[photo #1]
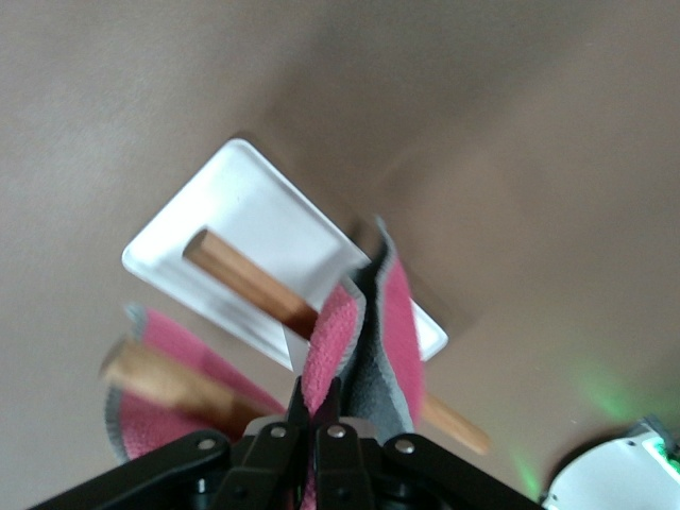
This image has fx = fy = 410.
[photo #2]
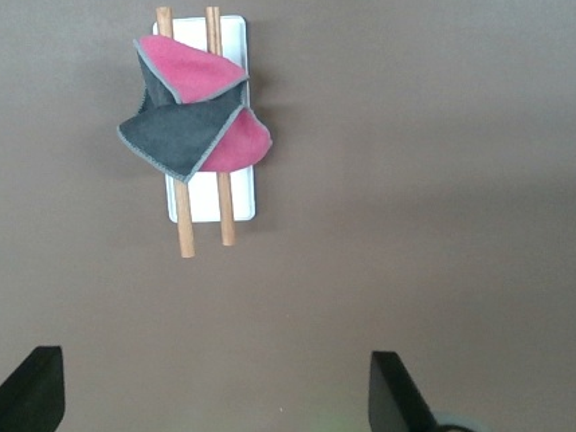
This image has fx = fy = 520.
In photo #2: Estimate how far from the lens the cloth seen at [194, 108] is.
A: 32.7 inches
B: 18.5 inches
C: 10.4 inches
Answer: B: 18.5 inches
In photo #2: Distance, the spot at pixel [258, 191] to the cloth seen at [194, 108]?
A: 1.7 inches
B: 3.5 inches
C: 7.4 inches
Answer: C: 7.4 inches
